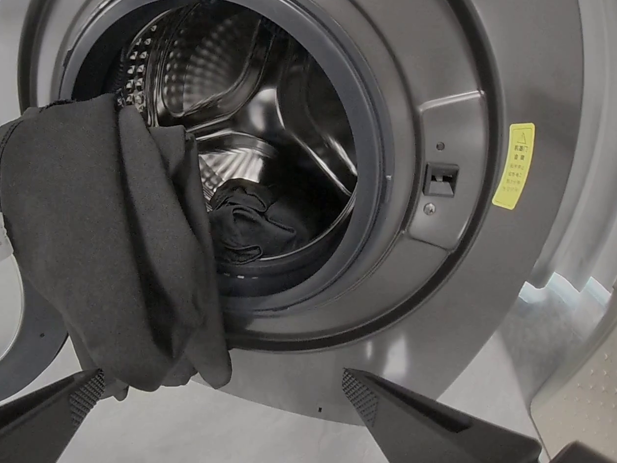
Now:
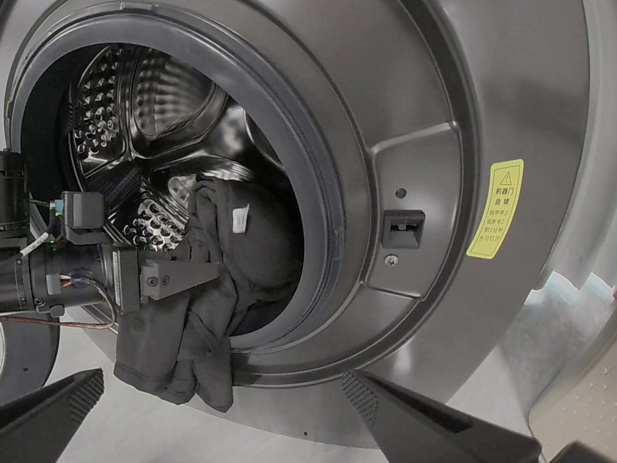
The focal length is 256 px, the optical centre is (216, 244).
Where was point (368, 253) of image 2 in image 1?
[411, 201]
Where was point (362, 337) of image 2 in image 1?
[395, 291]
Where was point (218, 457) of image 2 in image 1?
[229, 435]
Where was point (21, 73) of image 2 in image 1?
[87, 24]
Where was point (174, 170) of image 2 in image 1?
[198, 147]
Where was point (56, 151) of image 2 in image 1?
hidden
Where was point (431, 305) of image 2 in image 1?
[461, 255]
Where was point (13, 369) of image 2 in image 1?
[29, 334]
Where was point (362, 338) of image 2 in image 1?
[395, 293]
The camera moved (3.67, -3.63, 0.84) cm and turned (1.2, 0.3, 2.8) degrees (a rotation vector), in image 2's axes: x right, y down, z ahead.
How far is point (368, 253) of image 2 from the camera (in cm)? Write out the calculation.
Same point in image 1: (411, 201)
Lens distortion: too large to triangulate
Depth ~ 13.5 cm
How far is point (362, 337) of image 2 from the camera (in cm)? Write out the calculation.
Same point in image 1: (395, 291)
Lens distortion: too large to triangulate
Depth ~ 17.7 cm
